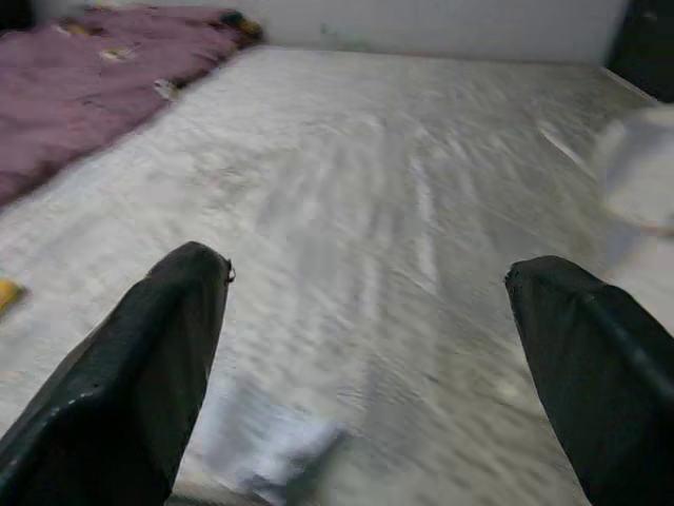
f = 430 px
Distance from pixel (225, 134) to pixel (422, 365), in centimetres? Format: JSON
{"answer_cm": 56.0}
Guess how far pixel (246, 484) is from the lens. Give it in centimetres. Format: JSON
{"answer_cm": 27.6}
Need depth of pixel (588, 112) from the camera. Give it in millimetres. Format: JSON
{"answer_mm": 921}
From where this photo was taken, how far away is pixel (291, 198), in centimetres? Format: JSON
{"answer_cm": 58.1}
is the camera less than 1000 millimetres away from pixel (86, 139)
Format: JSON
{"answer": true}
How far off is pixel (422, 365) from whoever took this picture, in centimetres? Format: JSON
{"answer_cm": 36.2}
